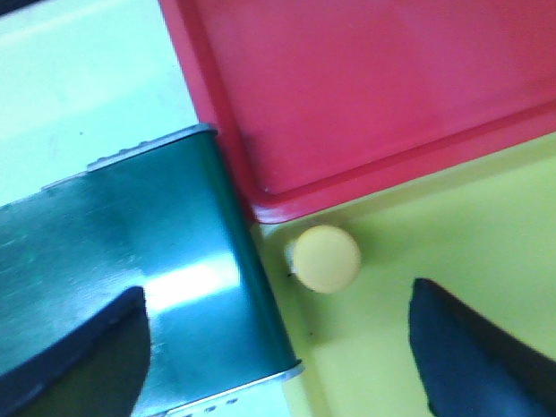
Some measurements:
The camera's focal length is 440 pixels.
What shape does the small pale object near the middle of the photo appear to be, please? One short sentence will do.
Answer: It looks round.
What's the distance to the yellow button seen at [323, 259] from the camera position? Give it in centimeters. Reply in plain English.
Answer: The z-distance from the camera to the yellow button seen at [323, 259] is 24.3 centimetres.
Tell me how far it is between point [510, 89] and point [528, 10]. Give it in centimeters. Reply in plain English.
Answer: The 3D distance between point [510, 89] and point [528, 10] comes to 6.2 centimetres.
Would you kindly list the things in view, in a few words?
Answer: Red tray, yellow-green tray or surface, dark teal box-like object, small pale round object, pale surface, dark gripper fingers
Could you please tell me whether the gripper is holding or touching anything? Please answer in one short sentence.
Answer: The gripper does not appear to be holding anything.
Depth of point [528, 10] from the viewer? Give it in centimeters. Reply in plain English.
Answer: From the look of it, point [528, 10] is 31.9 centimetres from the camera.
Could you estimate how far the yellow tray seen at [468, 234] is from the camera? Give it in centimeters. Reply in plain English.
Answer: The image puts the yellow tray seen at [468, 234] at a depth of 31.1 centimetres.
